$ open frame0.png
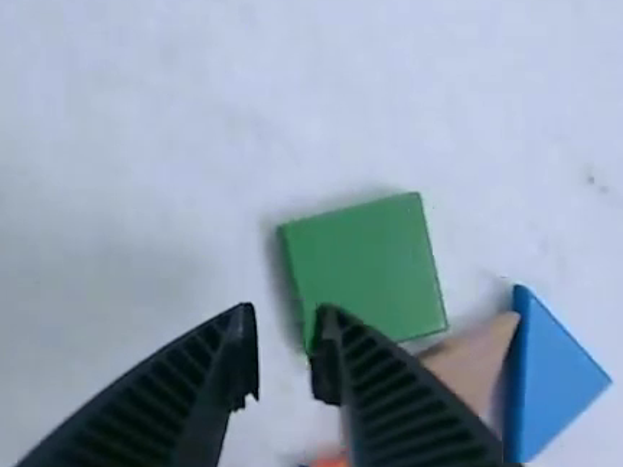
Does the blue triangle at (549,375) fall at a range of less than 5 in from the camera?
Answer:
No.
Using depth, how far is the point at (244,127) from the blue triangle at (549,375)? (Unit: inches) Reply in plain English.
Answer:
Around 4.0 in.
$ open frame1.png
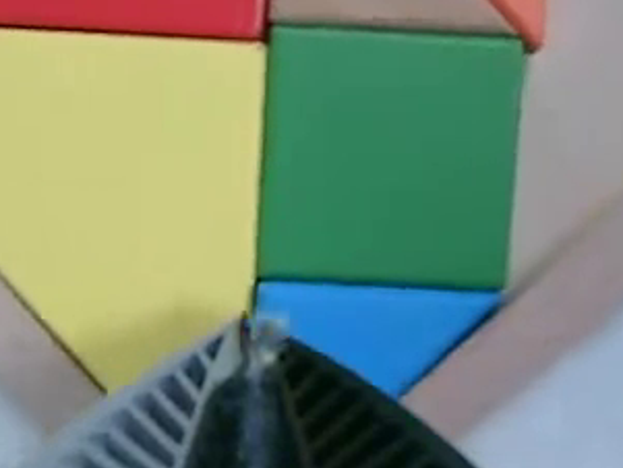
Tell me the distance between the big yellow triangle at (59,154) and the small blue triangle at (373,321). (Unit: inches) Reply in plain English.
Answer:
About 1.8 in.
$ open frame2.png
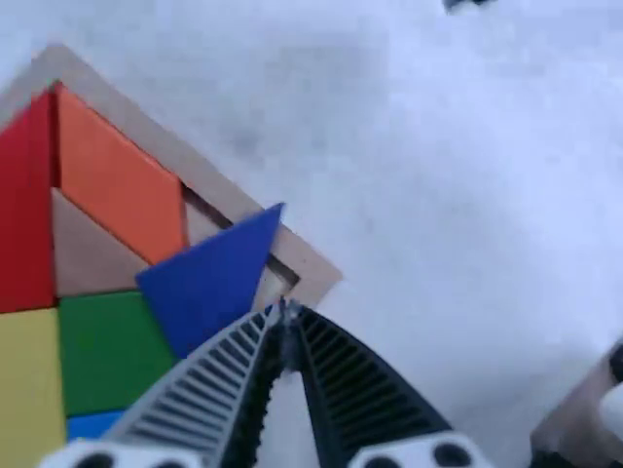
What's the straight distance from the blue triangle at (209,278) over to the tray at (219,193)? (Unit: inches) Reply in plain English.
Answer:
Somewhere around 1.0 in.
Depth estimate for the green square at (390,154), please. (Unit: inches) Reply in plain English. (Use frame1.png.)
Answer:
4.7 in from the camera.
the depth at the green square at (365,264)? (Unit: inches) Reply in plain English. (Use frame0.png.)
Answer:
That's 6.6 in.
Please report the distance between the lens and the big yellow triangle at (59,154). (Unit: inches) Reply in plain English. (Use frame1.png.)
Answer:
Somewhere near 4.7 in.
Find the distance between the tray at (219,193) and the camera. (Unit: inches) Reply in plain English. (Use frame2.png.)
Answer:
Estimated at 5.2 in.
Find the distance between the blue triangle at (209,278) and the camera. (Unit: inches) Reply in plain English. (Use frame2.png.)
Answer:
Maybe 5.1 in.
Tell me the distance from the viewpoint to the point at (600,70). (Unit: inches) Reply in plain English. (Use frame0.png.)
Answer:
Estimated at 7.2 in.
